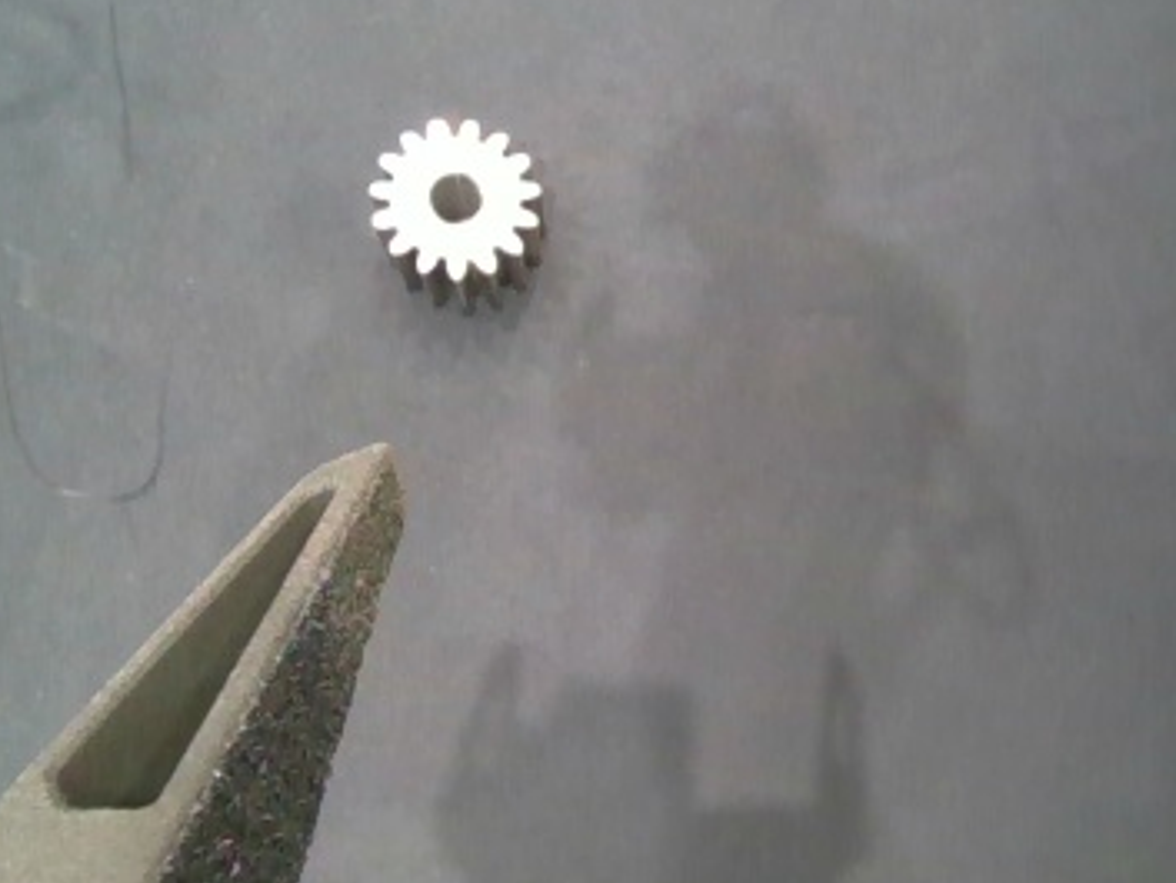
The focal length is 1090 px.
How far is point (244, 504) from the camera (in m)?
0.334
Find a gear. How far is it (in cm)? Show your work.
Pixel: (461, 228)
Edges: (451, 126), (465, 306)
Size in pixels = √((465 - 451)² + (306 - 126)²) = 181 px
Real size ≈ 5.4 cm
Distance = focal length × real size / size in pixels = 1090 × 5.4 / 181 = 32.5 cm
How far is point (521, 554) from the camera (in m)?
0.343
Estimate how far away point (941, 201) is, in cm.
37.4
